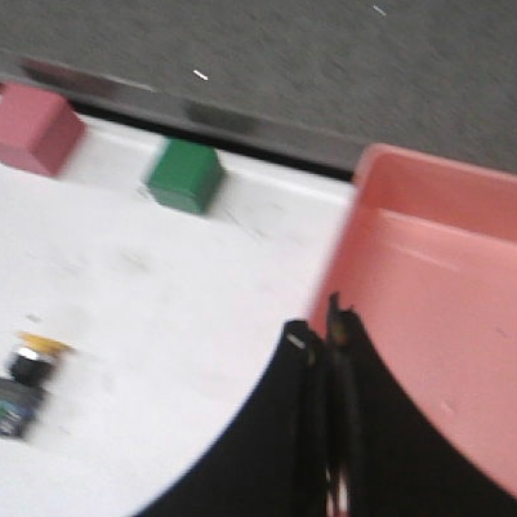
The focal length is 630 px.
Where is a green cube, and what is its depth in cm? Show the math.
Location: (185, 178)
Edges: (170, 207), (201, 146)
Span in the image = √((201 − 170)² + (207 − 146)²) = 68 px
Actual span ≈ 6.2 cm
Depth = focal length × actual span ÷ span in the image = 630 × 6.2 ÷ 68 = 57.4 cm
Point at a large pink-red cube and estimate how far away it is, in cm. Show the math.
Location: (34, 129)
Edges: (12, 166), (50, 92)
Span in the image = √((50 − 12)² + (166 − 92)²) = 83 px
Actual span ≈ 7.8 cm
Depth = focal length × actual span ÷ span in the image = 630 × 7.8 ÷ 83 = 59.2 cm
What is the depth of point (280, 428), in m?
0.078
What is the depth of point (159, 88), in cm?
52.1
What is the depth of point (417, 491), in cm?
6.5
